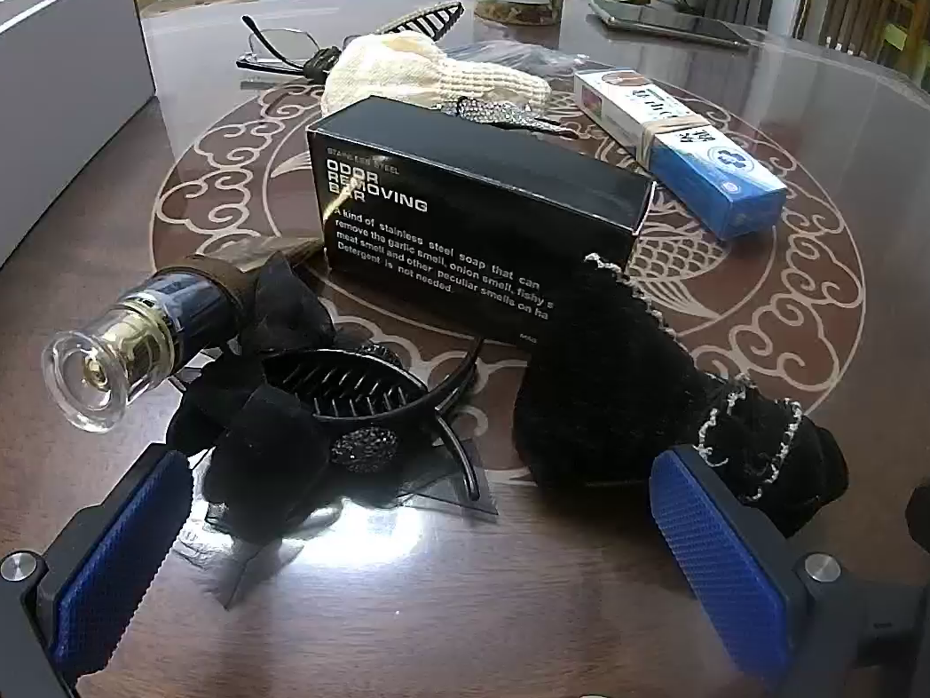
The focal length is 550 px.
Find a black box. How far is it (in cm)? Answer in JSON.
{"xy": [468, 219], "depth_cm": 18.0}
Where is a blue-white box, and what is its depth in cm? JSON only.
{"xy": [734, 195], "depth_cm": 23.1}
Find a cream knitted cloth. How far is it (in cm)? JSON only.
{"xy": [404, 67], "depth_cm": 25.1}
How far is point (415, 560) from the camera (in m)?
0.147
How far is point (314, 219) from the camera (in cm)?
26.1
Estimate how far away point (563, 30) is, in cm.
48.7
